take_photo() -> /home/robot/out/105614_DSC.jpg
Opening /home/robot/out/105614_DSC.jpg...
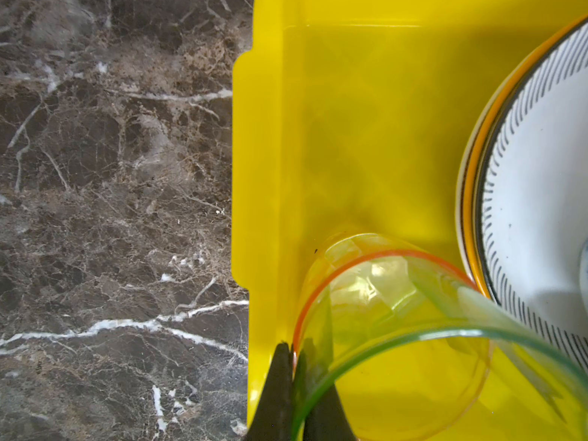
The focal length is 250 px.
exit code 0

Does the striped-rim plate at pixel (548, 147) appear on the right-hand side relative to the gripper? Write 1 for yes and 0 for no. 1
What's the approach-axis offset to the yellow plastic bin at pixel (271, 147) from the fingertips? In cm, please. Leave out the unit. 4.0
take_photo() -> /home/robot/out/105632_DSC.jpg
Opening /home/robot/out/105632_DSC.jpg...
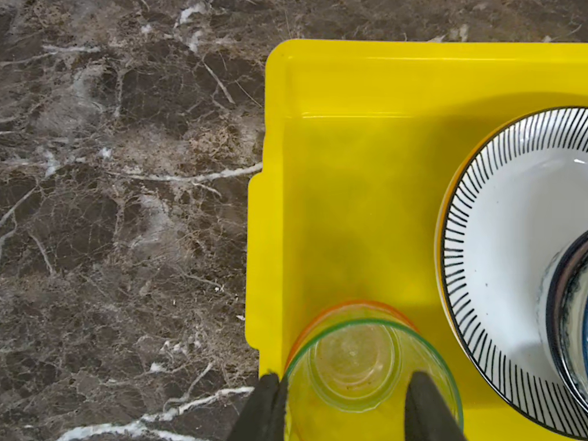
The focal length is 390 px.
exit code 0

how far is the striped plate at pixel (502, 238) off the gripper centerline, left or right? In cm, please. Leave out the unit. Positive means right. 11.9
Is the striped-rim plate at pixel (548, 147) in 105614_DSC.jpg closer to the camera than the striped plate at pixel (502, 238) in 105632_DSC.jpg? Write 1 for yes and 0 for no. 1
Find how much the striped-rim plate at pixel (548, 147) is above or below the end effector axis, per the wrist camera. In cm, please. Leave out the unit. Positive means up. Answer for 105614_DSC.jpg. 5.4
